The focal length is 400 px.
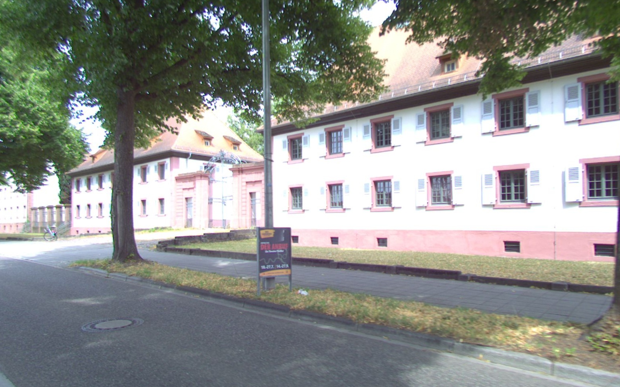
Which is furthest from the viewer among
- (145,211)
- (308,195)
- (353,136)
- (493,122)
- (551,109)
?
(145,211)

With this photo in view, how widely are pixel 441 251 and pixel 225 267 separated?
8867 millimetres

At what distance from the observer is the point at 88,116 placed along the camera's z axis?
41.2 ft

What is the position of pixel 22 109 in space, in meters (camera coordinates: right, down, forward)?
(-21.07, -5.97, 30.03)

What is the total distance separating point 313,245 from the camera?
75.6 ft

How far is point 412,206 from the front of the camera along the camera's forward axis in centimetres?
1908

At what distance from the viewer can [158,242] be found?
2013 centimetres

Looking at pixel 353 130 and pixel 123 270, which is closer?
pixel 123 270

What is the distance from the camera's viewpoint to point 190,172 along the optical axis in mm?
32632

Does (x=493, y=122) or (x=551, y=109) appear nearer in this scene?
(x=551, y=109)

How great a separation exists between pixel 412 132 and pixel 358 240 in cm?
603

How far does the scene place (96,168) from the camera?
4366 cm

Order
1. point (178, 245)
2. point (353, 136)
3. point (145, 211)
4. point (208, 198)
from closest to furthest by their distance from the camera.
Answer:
1. point (178, 245)
2. point (353, 136)
3. point (208, 198)
4. point (145, 211)

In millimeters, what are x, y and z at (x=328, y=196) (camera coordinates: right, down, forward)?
(1049, 157, 22429)

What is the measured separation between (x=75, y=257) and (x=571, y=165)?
18287 mm

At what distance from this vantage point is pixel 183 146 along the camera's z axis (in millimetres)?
34524

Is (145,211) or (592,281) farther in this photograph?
(145,211)

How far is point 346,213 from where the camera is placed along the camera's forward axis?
2168cm

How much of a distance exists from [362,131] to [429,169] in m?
4.40

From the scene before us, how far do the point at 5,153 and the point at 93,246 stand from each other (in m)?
15.4

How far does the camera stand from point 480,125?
17.2 m

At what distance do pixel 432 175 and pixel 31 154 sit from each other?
3076 centimetres

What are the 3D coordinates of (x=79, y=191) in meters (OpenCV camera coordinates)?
(-26.82, -0.25, 47.26)
